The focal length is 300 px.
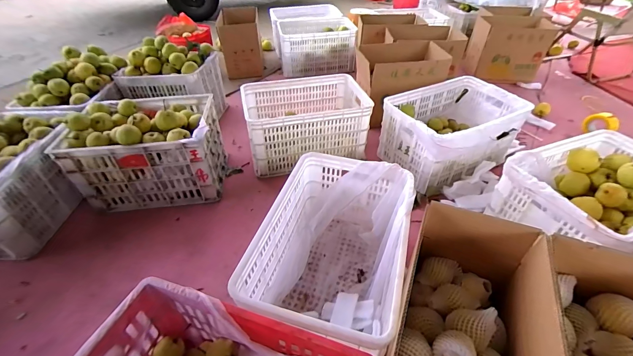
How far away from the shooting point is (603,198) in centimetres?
97.6

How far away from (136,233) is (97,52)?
3.102 ft

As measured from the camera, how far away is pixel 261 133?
1.18m

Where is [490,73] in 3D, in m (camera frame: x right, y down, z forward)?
(1.122, -0.674, 1.943)

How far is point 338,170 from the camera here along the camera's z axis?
3.317ft

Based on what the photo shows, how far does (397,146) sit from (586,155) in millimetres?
639

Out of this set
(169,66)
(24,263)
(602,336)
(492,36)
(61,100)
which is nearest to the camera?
(602,336)

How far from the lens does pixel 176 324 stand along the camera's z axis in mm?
685

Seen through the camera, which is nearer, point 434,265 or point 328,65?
point 434,265

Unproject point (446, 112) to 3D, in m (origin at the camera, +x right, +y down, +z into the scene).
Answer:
(0.646, -0.326, 1.501)

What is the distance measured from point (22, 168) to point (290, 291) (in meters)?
0.98

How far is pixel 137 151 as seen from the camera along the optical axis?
1.03m

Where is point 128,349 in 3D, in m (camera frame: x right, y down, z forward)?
(-0.377, 0.343, 0.606)

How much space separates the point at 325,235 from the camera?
1.08 meters

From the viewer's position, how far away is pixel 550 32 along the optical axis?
185.9 cm

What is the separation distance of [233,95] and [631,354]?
6.141ft

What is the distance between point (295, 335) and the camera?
0.56 metres

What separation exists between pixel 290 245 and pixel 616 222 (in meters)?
1.05

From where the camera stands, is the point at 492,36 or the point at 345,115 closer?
the point at 345,115

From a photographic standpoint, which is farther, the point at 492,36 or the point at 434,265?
the point at 492,36

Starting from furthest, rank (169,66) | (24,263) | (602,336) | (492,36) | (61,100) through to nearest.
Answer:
(492,36)
(169,66)
(61,100)
(24,263)
(602,336)

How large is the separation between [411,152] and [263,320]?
88.6 centimetres

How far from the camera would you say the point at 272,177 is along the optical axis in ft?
4.25
